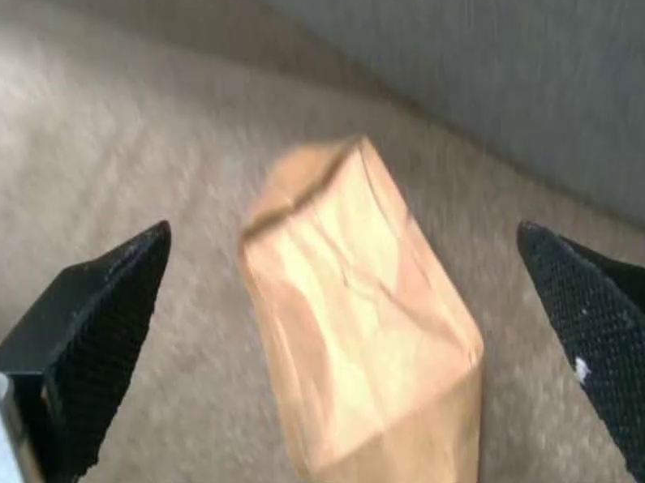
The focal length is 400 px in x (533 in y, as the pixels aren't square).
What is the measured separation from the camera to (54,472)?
2.87 inches

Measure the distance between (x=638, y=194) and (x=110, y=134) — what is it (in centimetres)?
42.3

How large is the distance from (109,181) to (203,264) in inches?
5.18

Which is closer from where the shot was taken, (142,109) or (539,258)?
(539,258)

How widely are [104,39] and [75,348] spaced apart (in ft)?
1.500

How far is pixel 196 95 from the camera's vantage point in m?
0.375

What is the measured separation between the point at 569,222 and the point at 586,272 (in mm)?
193

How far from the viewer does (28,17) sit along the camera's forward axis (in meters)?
0.489

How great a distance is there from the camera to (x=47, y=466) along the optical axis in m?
0.072

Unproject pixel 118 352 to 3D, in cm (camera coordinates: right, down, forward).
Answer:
(-4.7, 1.9, 9.0)

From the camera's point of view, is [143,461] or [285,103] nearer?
[143,461]

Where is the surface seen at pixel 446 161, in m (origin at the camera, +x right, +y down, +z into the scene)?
(0.090, -0.044, 0.290)

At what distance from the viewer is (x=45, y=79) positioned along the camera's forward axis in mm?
434

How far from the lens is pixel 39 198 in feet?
1.215

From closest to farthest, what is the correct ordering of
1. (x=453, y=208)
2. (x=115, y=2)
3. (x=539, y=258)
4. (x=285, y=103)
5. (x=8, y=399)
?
(x=8, y=399)
(x=539, y=258)
(x=453, y=208)
(x=285, y=103)
(x=115, y=2)

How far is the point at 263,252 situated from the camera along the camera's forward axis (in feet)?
0.854

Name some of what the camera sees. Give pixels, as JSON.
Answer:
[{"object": "brown paper bag", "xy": [361, 319]}]

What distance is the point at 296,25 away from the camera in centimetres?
37.3
